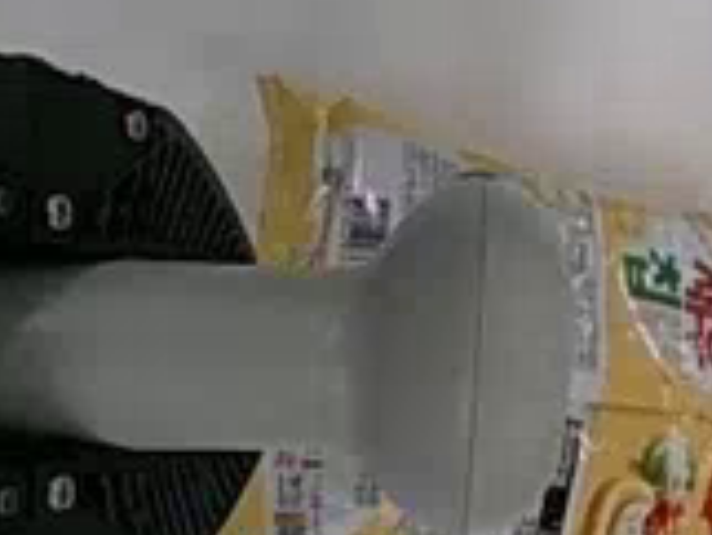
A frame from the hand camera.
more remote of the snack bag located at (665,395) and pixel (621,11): pixel (621,11)
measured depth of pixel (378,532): 13 inches
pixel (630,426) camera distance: 13 inches
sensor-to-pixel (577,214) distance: 14 inches
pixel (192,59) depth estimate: 15 inches
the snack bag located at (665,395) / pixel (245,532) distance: 6 inches
